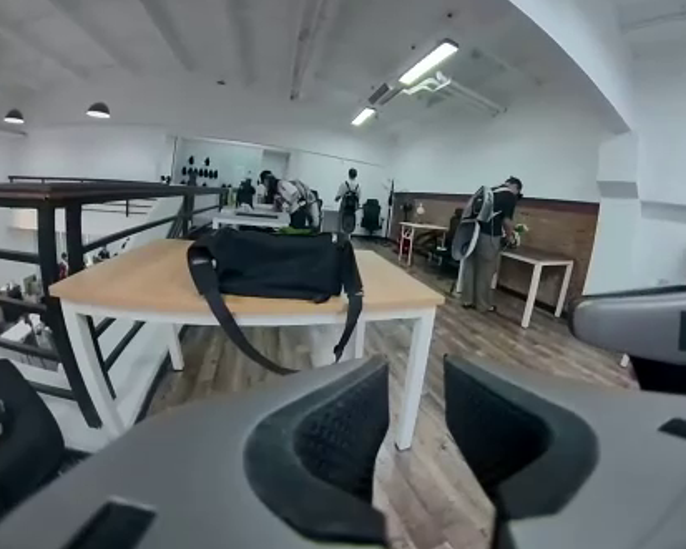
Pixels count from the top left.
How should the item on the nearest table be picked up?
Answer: Grip the black bag firmly by its body or strap, and keep the dangling strap from snagging on the table.
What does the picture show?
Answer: A black bag with a strap lies on a wooden-topped table in a loft-like workspace, with people wearing backpacks at other tables behind it and gripper jaws in the foreground.
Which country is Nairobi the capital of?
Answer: Kenya
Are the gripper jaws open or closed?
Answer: Open
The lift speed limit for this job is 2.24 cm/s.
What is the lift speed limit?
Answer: The lift speed limit is 2.24 cm/s.
Given the point at 346,25 and the bag at pixel 274,266, return the one farther from the camera.
Answer: The point at 346,25
